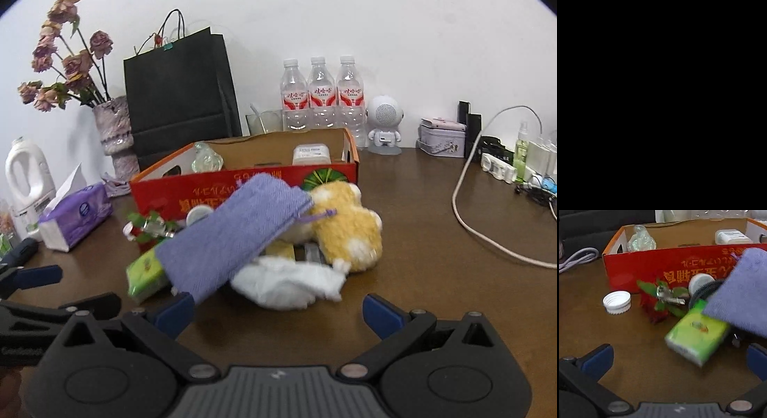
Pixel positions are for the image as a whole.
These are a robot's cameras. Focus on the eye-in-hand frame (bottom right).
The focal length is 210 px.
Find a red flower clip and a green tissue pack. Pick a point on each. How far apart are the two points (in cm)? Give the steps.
Red flower clip: at (662, 299), depth ≈ 24.9 cm
Green tissue pack: at (697, 333), depth ≈ 20.4 cm
Offset across the image ≈ 5.0 cm
Depth offset = 24.9 − 20.4 = 4.5 cm
Total distance = √(offset across the image² + depth offset²) = √(5.0² + 4.5²) = 6.7 cm
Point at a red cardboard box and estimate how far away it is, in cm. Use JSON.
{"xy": [653, 263], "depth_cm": 29.8}
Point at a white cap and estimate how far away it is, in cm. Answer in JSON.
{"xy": [616, 302], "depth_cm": 27.6}
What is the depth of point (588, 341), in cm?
23.2
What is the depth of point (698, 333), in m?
0.20
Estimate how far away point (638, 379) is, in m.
0.18
